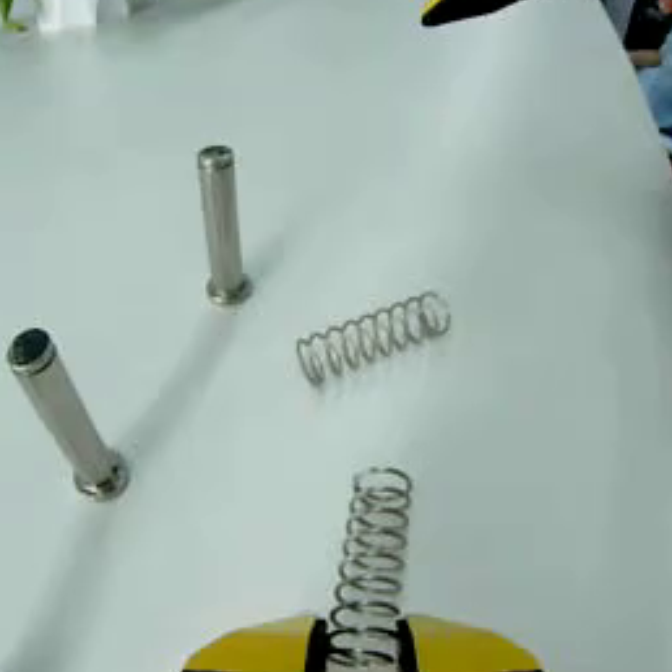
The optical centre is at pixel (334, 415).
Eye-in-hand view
x, y, z in centimetres of the metal pin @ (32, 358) relative to the camera (x right, y down, z forward)?
Answer:
(-6.6, -0.5, 10.3)
In the camera's frame, with x right, y down, z forward, what is the (x, y, z) position of the coiled spring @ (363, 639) in centimetres?
Answer:
(0.4, 6.3, 12.5)
